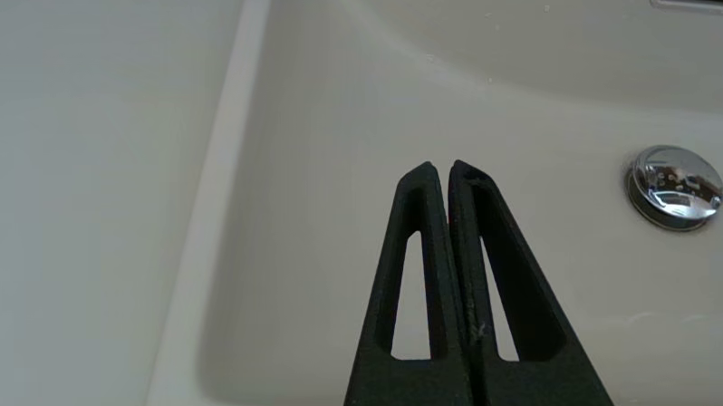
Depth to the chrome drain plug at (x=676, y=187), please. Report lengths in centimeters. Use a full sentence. From where the picture was taken, the chrome drain plug at (x=676, y=187) is about 42.4cm away.
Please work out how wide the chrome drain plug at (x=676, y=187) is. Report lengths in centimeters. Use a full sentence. The physical width of the chrome drain plug at (x=676, y=187) comes out to 7.0cm.
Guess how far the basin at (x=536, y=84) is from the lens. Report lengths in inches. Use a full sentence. The basin at (x=536, y=84) is at a depth of 18.2in.
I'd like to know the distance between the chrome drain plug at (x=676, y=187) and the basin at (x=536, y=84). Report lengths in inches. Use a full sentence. The Euclidean distance from the chrome drain plug at (x=676, y=187) to the basin at (x=536, y=84) measures 5.1in.
